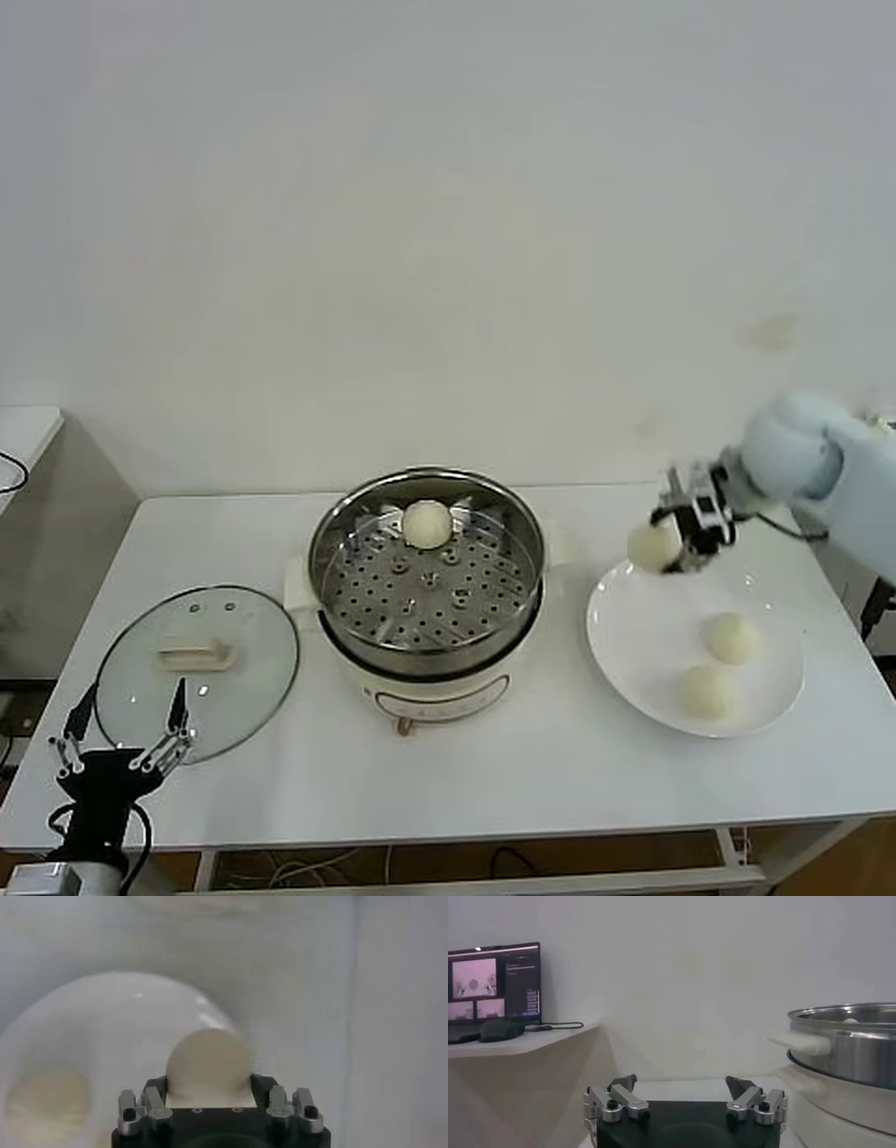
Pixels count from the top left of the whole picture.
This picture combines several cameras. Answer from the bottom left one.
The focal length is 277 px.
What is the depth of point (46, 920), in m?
0.302
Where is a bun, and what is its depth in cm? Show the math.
Location: (209, 1067)
Opposite edges: (165, 1070), (251, 1065)
Span in the image = √((251 - 165)² + (1070 - 1065)²) = 86 px
True span ≈ 7.0 cm
Distance = focal length × true span / span in the image = 277 × 7.0 / 86 = 22.5 cm
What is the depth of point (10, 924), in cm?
29.1
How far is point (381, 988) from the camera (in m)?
0.450
